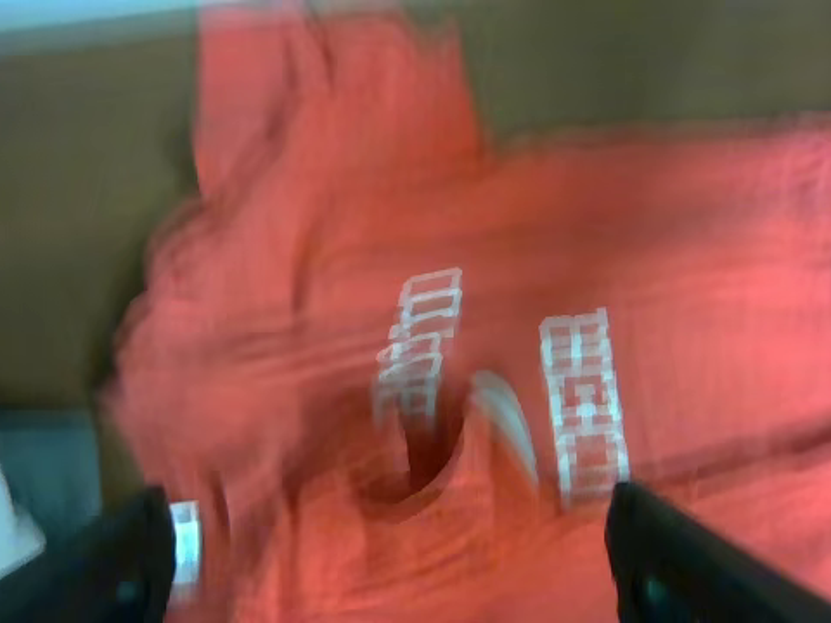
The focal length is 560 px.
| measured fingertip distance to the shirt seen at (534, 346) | 30.0 centimetres. |
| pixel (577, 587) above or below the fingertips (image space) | Below. |
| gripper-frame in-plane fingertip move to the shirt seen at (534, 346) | Right: 9.3 centimetres, down: 11.7 centimetres. |
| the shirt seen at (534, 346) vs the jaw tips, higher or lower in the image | Higher. |
